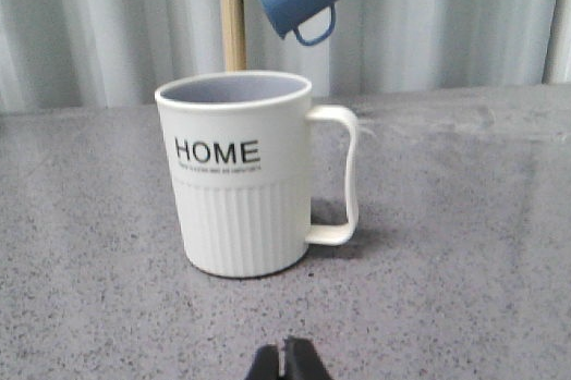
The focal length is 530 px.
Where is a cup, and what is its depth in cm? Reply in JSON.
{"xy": [246, 172], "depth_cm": 25.5}
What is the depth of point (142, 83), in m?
0.657
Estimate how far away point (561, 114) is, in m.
0.540
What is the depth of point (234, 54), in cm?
48.9
